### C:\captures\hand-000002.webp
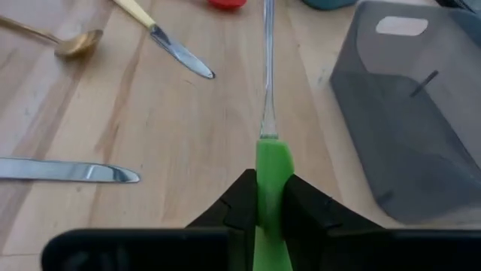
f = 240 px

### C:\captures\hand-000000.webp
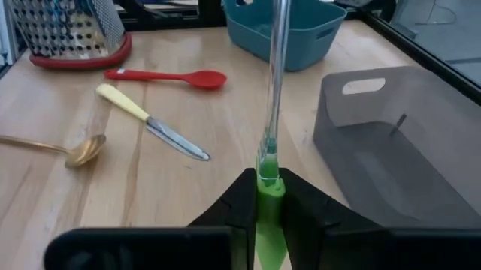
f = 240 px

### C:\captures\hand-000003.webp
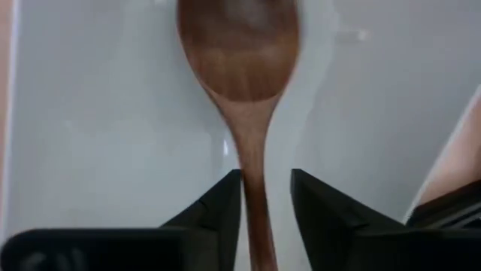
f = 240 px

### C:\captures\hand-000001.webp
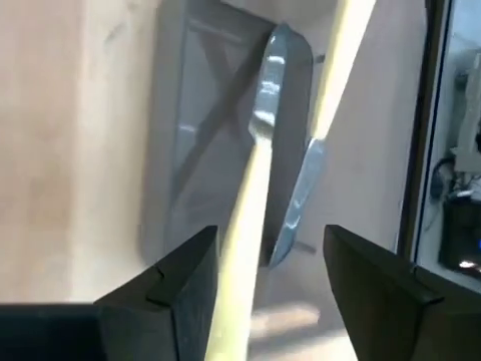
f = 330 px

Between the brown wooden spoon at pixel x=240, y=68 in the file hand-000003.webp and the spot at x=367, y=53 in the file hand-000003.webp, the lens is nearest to the brown wooden spoon at pixel x=240, y=68 in the file hand-000003.webp.
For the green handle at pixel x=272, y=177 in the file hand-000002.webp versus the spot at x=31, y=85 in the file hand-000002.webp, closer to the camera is the green handle at pixel x=272, y=177 in the file hand-000002.webp.
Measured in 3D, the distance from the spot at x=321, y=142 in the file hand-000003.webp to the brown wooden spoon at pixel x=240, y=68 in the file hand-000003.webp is 9.1 centimetres.
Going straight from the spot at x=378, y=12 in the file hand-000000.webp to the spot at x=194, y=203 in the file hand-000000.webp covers 63.7 centimetres.
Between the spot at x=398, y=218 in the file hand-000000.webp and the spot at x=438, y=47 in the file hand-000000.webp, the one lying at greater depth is the spot at x=438, y=47 in the file hand-000000.webp.
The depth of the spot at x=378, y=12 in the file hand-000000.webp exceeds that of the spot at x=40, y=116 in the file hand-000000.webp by 26.4 centimetres.
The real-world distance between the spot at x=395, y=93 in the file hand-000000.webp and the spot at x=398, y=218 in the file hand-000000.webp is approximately 18.6 centimetres.
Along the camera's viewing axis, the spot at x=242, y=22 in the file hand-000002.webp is 32.5 centimetres out.
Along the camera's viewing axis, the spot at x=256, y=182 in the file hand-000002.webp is 9.0 centimetres out.
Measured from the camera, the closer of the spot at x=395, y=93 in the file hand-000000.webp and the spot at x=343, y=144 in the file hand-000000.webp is the spot at x=343, y=144 in the file hand-000000.webp.
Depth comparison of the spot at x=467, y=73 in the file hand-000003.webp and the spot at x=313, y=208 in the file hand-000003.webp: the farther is the spot at x=467, y=73 in the file hand-000003.webp.
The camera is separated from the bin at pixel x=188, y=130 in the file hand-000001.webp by 19.8 centimetres.
